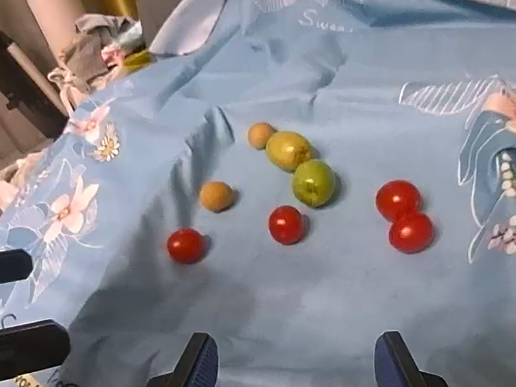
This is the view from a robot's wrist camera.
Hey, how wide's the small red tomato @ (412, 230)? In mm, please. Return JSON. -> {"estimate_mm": 30}
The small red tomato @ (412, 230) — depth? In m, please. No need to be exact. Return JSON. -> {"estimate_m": 0.24}
